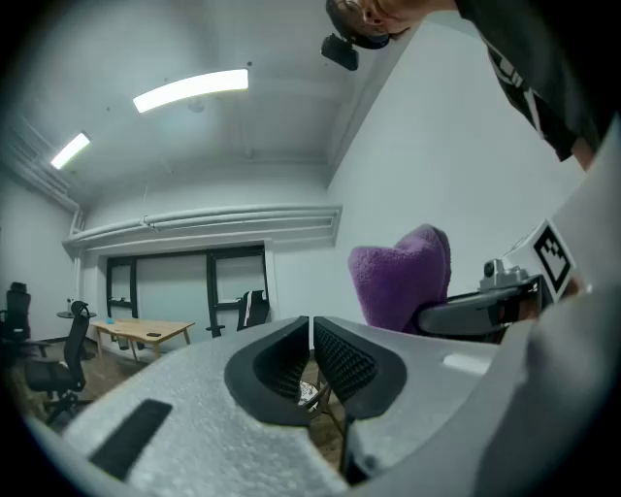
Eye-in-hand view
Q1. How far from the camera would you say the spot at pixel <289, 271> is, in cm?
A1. The spot at pixel <289, 271> appears at a camera distance of 200.4 cm.

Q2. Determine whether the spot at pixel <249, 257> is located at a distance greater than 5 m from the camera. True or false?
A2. False

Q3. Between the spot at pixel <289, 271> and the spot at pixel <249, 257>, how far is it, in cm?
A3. The spot at pixel <249, 257> and the spot at pixel <289, 271> sit about 73.0 cm from each other.

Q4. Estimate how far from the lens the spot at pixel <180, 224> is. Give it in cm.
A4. The estimated depth of the spot at pixel <180, 224> from the camera is 155.1 cm.

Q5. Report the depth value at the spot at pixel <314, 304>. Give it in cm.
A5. The depth of the spot at pixel <314, 304> is 196.1 cm.

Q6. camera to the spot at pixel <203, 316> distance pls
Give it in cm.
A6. The spot at pixel <203, 316> has a depth from the camera of 189.1 cm.

